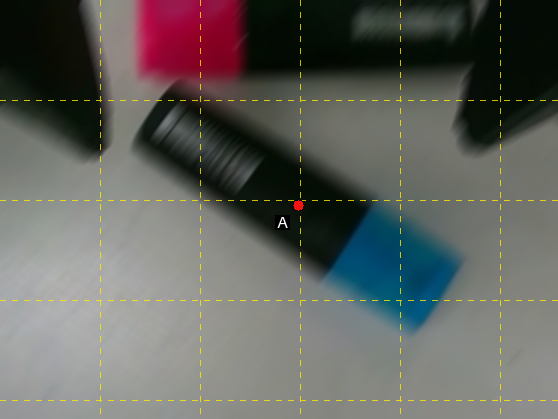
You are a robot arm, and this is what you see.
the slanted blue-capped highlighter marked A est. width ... 2.7cm
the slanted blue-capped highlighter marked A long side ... 10.7cm
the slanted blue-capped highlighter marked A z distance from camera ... 19.3cm
